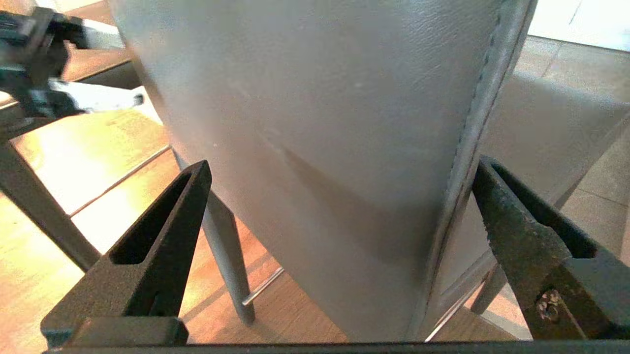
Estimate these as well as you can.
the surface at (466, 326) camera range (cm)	71.1
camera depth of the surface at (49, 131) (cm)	136.5
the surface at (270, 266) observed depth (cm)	85.5
